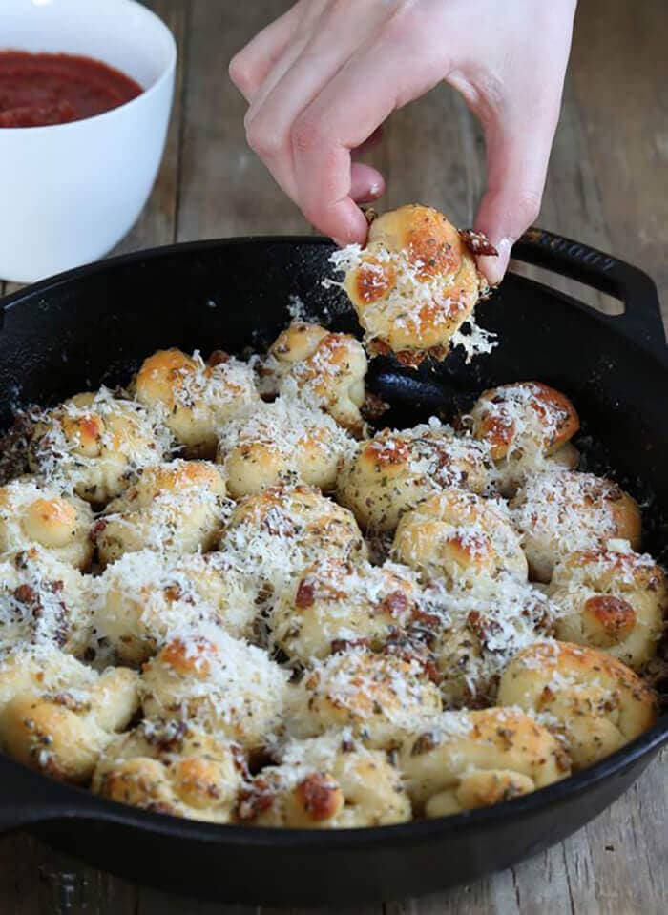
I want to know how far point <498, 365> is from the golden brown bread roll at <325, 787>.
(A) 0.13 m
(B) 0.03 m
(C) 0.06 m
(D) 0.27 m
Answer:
D
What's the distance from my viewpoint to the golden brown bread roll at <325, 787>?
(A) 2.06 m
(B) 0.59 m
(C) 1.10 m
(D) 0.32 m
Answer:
B
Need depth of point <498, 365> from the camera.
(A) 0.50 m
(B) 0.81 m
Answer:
B
